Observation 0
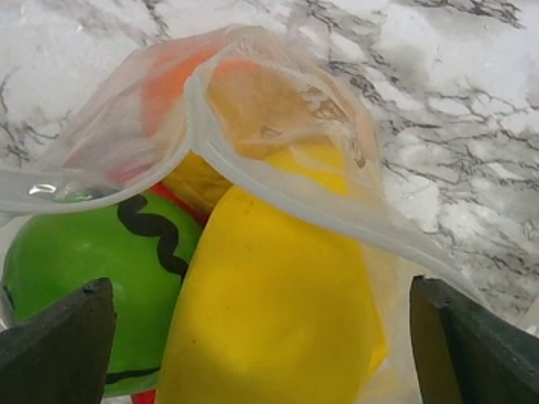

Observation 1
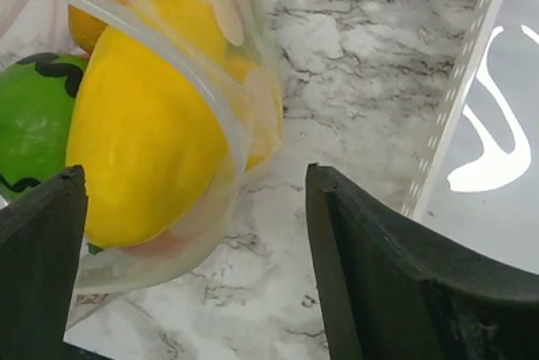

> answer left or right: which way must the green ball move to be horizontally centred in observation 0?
Right
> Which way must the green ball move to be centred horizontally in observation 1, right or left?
Right
